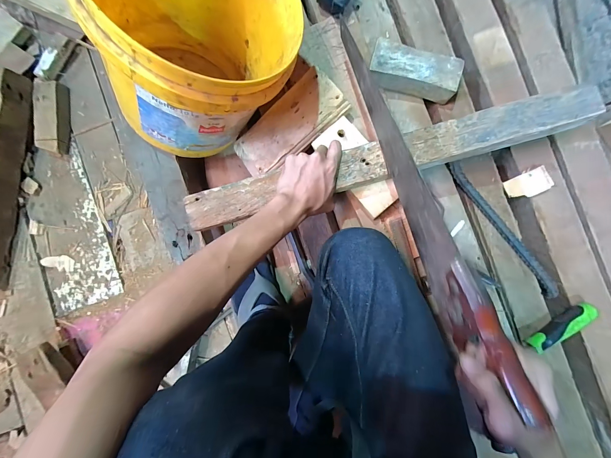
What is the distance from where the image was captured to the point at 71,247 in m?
0.651

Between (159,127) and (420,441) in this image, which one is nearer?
(420,441)

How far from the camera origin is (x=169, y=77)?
0.955 feet

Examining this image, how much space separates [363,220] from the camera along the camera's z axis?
47.9 cm

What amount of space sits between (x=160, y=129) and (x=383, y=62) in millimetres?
397

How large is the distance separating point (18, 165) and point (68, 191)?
0.117 m

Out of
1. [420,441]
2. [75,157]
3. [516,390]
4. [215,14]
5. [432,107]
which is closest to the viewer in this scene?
[516,390]

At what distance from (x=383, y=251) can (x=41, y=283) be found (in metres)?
0.830

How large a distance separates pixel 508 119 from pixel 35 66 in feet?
3.312

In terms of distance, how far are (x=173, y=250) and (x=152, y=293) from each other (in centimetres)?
29.2

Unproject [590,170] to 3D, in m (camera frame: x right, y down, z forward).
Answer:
(0.522, -0.108, 0.484)

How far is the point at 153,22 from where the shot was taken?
0.465 metres

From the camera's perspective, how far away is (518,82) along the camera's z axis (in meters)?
0.511

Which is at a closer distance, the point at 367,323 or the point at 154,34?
the point at 367,323

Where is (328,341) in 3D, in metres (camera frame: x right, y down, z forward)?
(0.034, 0.171, 0.401)

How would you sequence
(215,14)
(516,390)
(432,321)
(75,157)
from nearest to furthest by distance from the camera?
(516,390) → (432,321) → (215,14) → (75,157)

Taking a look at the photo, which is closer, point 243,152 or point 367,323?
point 367,323

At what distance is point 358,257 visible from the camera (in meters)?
0.369

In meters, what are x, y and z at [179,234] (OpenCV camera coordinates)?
(-0.246, 0.011, 0.514)

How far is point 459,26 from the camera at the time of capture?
533 millimetres

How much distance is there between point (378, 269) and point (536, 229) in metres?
0.366

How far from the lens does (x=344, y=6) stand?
0.496m

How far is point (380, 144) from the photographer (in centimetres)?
40.7
